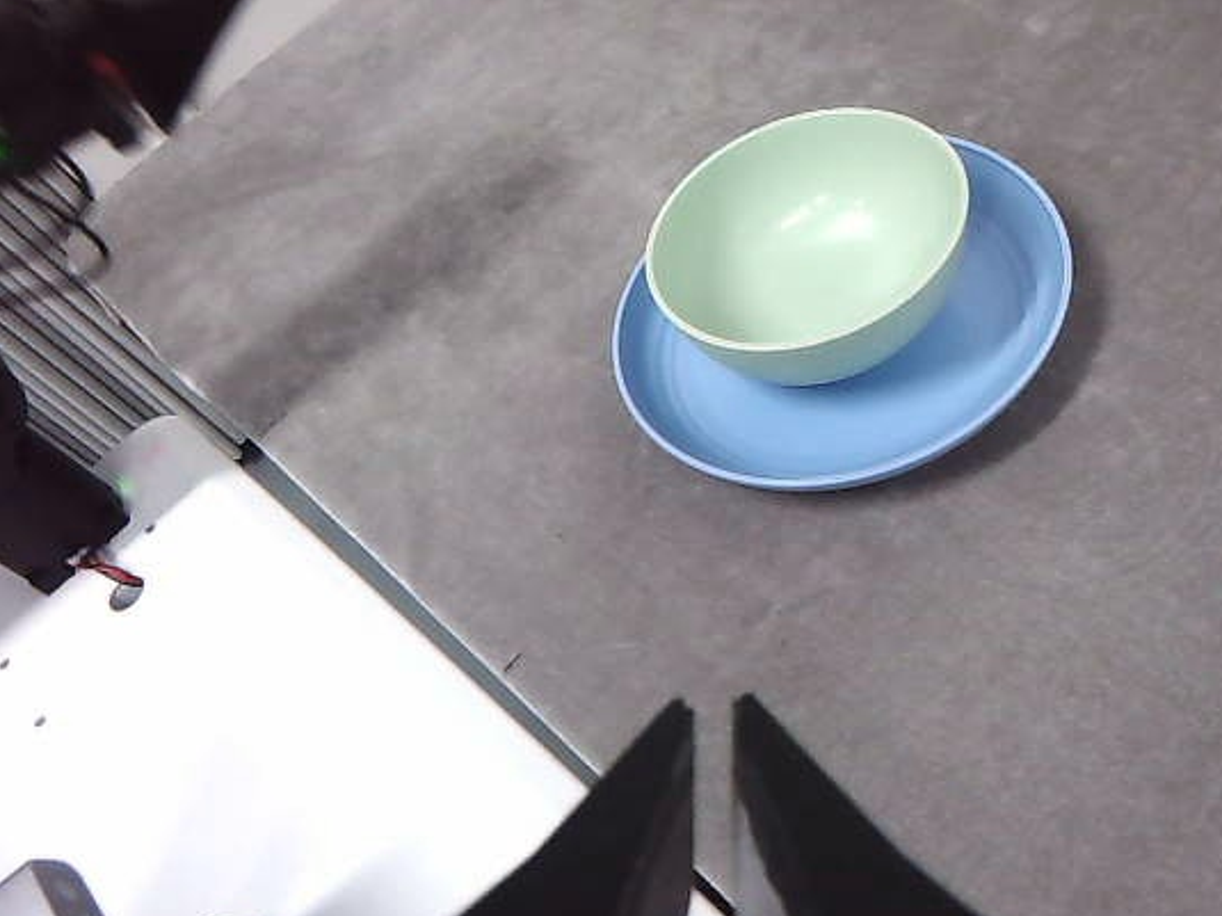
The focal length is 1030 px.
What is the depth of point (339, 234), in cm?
62.1
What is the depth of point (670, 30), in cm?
63.3
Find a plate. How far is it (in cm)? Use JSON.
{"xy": [859, 430], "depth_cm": 42.2}
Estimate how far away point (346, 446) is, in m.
0.521
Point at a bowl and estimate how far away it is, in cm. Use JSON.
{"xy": [805, 247], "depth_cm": 47.6}
